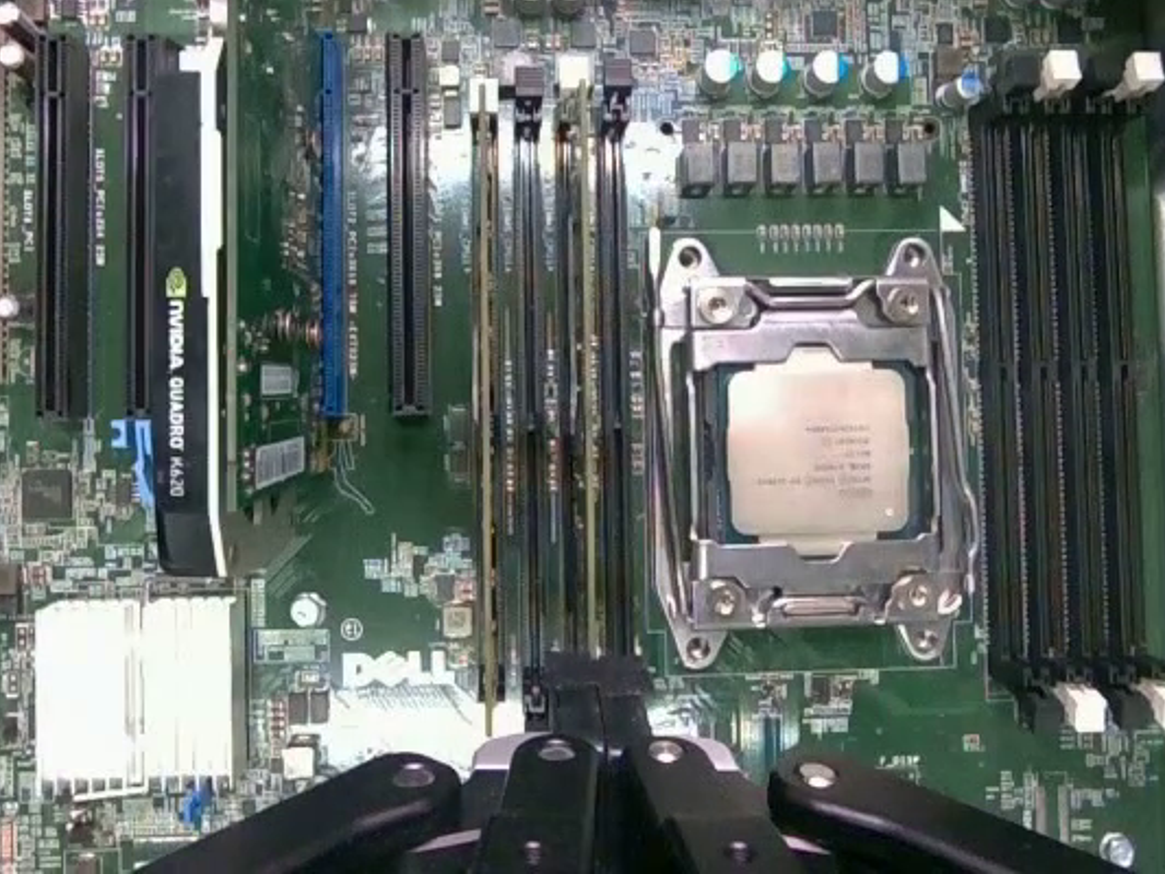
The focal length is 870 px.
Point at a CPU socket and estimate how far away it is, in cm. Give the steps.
Location: (812, 497)
Edge pixels: (812, 278), (812, 626)
Apparent span = 626 - 278 = 348 px
Physical span ~ 8.3 cm
Depth = focal length * physical span / apparent span = 870 * 8.3 / 348 = 20.8 cm
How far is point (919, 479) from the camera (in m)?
0.209
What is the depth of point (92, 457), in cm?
20.5
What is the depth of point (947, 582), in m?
0.206
